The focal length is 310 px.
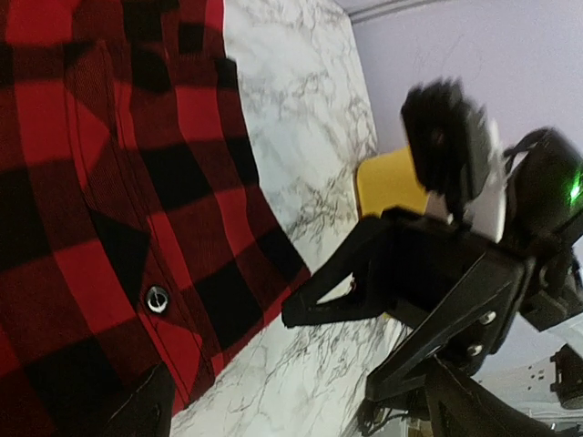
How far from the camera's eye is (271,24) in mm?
309

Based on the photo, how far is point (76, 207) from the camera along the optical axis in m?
0.110

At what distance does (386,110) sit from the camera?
0.612m

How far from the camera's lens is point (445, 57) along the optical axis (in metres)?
0.521

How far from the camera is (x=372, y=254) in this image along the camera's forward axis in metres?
0.166

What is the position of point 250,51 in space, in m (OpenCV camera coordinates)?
(-0.047, -0.177, 0.278)

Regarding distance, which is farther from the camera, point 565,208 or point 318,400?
point 318,400

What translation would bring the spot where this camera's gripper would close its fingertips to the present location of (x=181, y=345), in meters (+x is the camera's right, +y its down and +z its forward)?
(-0.057, 0.006, 0.042)

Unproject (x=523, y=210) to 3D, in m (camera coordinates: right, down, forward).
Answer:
(0.147, -0.009, 0.162)

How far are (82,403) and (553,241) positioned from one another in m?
0.281

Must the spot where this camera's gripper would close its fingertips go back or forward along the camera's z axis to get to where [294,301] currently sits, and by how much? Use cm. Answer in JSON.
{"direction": "forward", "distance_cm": 5.0}

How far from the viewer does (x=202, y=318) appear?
147mm

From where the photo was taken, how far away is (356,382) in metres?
0.434

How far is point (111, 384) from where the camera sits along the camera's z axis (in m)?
0.106

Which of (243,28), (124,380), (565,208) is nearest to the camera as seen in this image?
(124,380)

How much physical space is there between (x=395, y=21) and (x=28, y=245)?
72.4 centimetres

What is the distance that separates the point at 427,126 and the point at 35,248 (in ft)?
0.579

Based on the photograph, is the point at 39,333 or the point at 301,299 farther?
the point at 301,299

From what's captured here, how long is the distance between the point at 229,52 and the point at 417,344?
0.906 ft

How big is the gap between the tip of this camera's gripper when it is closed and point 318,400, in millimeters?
298

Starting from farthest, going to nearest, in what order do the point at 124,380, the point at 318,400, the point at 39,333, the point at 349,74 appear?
the point at 349,74 → the point at 318,400 → the point at 124,380 → the point at 39,333

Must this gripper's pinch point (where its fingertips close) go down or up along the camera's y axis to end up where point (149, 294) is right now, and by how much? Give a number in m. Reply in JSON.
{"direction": "up", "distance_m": 0.021}

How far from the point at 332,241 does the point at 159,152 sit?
0.266 m

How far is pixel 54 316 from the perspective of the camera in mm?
95

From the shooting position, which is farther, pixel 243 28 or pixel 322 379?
pixel 322 379

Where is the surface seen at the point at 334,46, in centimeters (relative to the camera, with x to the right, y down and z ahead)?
(6.3, -29.8, 45.4)

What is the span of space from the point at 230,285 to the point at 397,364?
0.103m
